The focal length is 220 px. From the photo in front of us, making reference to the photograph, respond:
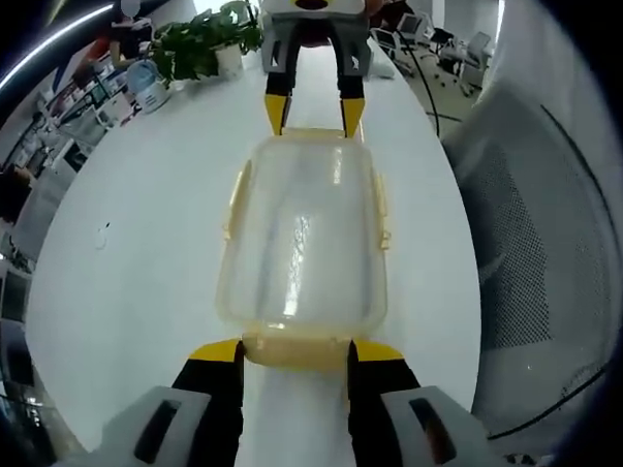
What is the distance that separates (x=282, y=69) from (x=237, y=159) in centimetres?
17.9

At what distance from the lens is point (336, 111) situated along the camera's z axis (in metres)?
0.354

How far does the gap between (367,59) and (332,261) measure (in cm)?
18.6

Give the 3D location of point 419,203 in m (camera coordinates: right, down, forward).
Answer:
(0.132, -0.038, 0.242)

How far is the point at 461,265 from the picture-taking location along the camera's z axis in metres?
0.198

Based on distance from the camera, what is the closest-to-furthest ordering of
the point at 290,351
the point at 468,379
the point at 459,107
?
the point at 290,351 < the point at 468,379 < the point at 459,107

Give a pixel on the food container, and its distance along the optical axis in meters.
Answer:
(303, 242), 0.188 meters

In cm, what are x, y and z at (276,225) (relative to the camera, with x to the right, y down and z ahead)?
(-3.1, -0.7, 19.3)

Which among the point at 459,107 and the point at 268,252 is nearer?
the point at 268,252

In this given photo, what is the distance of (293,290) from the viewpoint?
6.79 inches

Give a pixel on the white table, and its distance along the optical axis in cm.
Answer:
(133,258), 24.4 cm

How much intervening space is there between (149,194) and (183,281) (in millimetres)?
204

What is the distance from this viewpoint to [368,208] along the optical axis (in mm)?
199

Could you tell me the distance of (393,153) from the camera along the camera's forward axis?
11.31 inches

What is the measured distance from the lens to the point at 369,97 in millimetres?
376

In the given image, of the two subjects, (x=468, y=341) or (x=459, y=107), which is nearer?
(x=468, y=341)

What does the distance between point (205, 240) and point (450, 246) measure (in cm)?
28.8

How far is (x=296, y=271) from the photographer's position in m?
0.179

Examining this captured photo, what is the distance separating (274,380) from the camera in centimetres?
16.4
